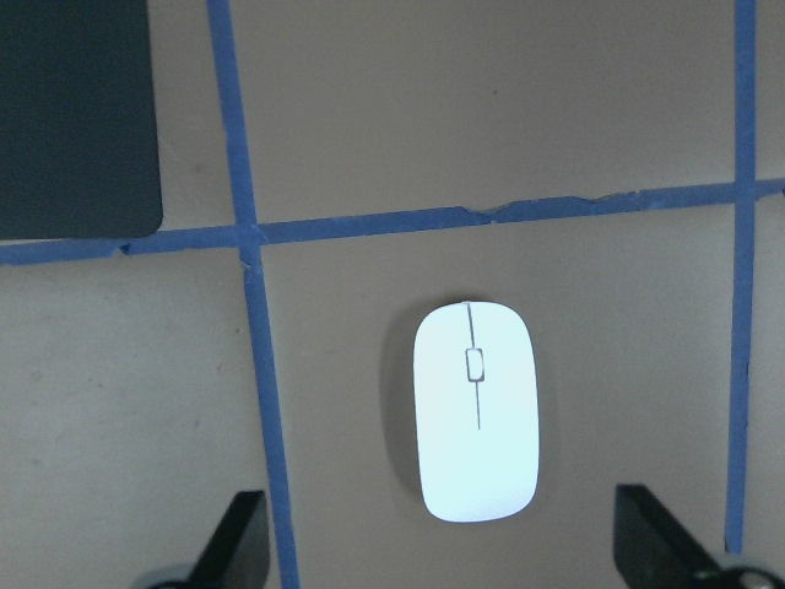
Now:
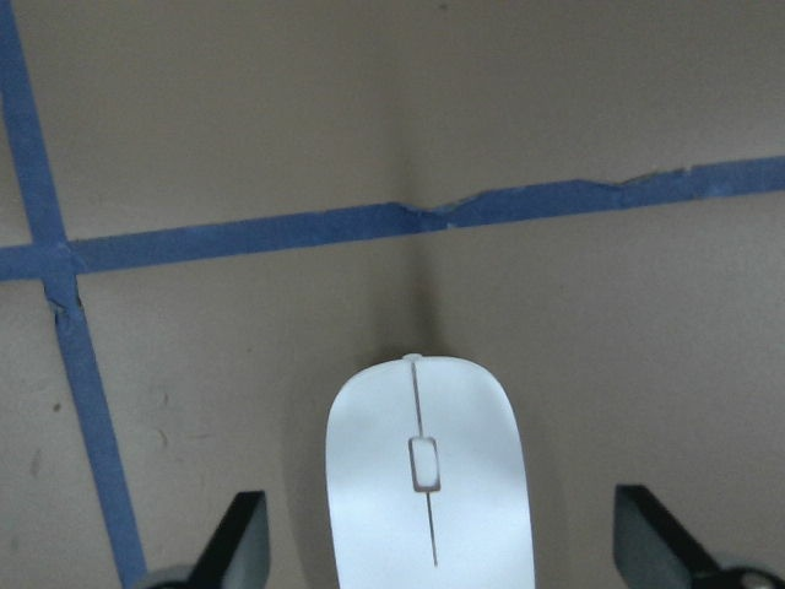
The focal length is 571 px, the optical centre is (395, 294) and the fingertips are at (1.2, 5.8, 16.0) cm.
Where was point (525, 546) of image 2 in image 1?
[534, 417]
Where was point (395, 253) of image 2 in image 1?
[458, 238]
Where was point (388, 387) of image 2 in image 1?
[452, 318]
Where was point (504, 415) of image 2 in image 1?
[524, 337]
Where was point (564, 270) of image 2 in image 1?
[562, 252]
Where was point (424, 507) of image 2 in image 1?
[474, 391]
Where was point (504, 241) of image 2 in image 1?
[525, 232]
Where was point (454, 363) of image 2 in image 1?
[494, 306]
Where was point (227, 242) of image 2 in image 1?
[356, 228]
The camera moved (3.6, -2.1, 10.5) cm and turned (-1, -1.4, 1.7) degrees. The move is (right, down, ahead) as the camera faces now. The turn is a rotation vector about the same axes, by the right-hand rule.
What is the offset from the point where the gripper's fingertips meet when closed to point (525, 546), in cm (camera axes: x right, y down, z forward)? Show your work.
In image 1: (534, 417)
Lens distortion: small
With the camera's turn undone = (534, 417) rotated by (1, 1.4, -1.7) degrees = (552, 403)
Disparity in y = 403 - 546 = -143 px
Pixels from centre = 403 - 294 = 109 px
Depth = (focal length * move down - pixels from centre * move ahead) / disparity = (571 * (-2.1) - 109 * 10.5) / (-143) = (-1199.1 - 1144.5) / (-143) = -2343.6 / (-143) = 16.4 cm
Right of the camera = (x - centre x) * depth / focal length = (525 - 395) * 16.4 / 571 = 3.7 cm
Down from the camera = (y - centre y) * depth / focal length = (546 - 294) * 16.4 / 571 = 7.2 cm
Offset = (right, down, depth) - fingertips = (3.7, 7.2, 16.4) - (1.2, 5.8, 16.0) = (2.5, 1.4, 0.4) cm
Would closing now pinch that exact spot? maybe
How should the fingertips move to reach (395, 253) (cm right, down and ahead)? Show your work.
In image 1: (458, 238)
Lens distortion: small
With the camera's turn undone = (458, 238) rotated by (1, 1.4, -1.7) degrees = (470, 226)
Disparity in x = 470 - 395 = 75 px
Pixels from centre = 470 - 395 = 75 px
Depth = (focal length * move right - pixels from centre * move ahead) / disparity = (571 * 3.6 - 75 * 10.5) / 75 = (2055.6 - 787.5) / 75 = 1268.1 / 75 = 16.9 cm
Right of the camera = (x - centre x) * depth / focal length = (395 - 395) * 16.9 / 571 = 0.0 cm
Down from the camera = (y - centre y) * depth / focal length = (253 - 294) * 16.9 / 571 = -1.2 cm
Offset = (right, down, depth) - fingertips = (0.0, -1.2, 16.9) - (1.2, 5.8, 16.0) = (-1.2, -7.0, 0.9) cm
Would closing now pinch that exact spot? no
